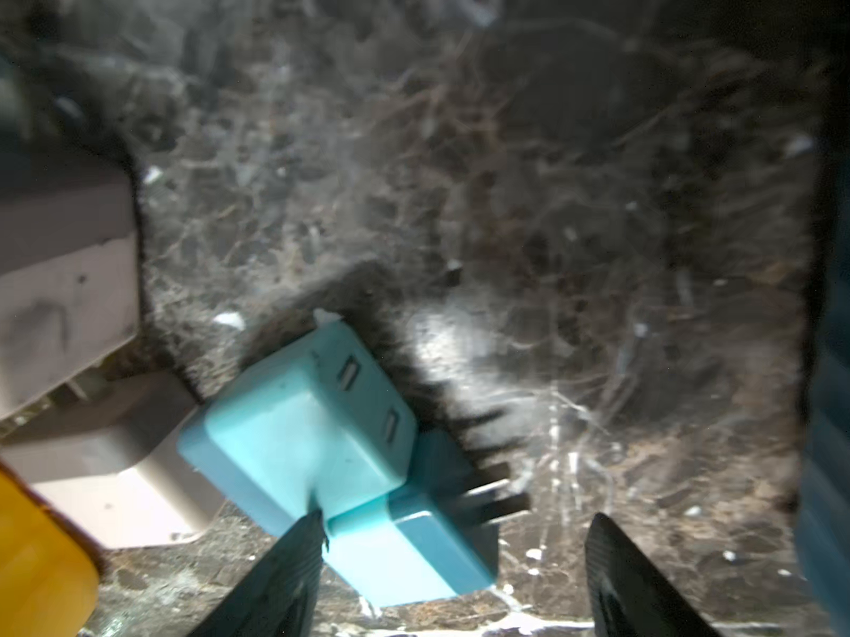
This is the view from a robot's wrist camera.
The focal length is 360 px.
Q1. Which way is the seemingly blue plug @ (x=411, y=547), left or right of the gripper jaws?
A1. Left

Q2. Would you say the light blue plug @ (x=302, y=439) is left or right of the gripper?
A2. Left

